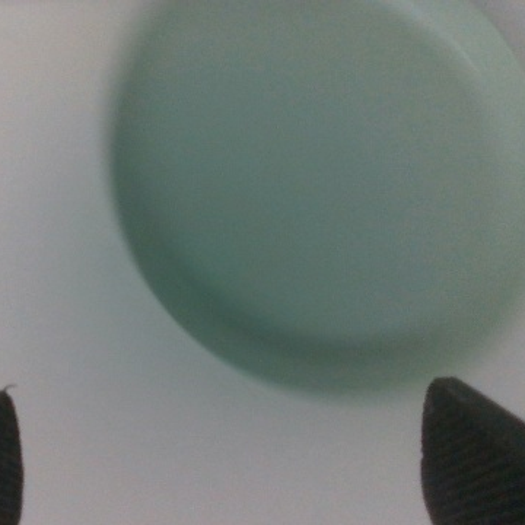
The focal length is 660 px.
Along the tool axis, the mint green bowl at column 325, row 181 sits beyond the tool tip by 0.18 meters.
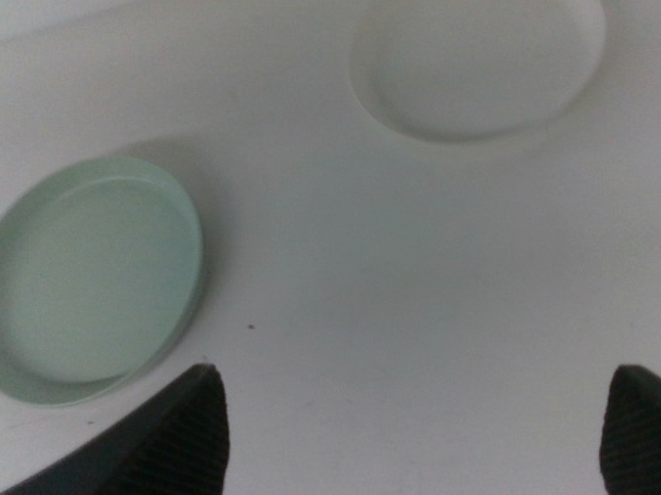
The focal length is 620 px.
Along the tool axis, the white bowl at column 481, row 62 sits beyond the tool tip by 0.38 meters.
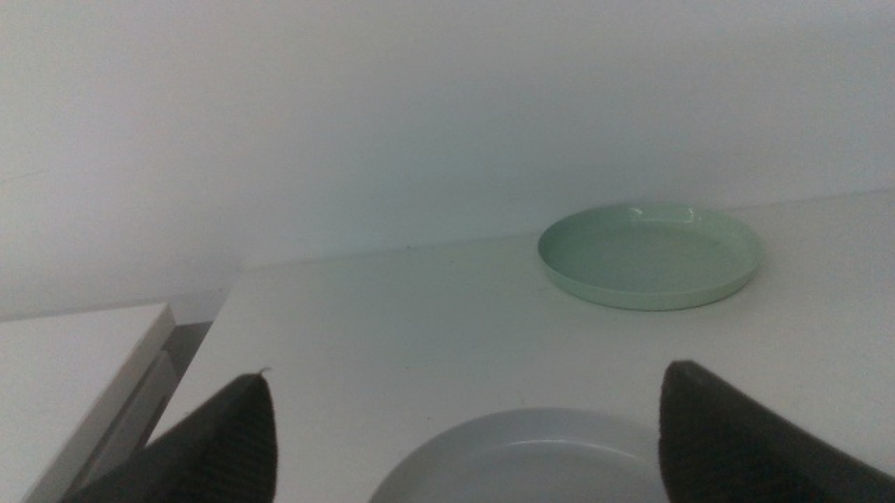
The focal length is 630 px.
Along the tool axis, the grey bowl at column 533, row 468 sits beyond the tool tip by 0.20 meters.
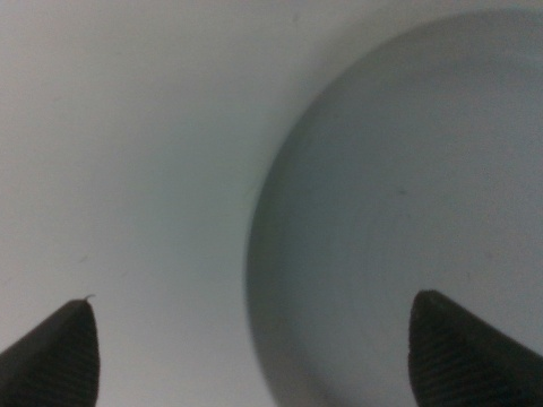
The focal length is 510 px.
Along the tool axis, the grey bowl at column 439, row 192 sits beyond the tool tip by 0.08 meters.
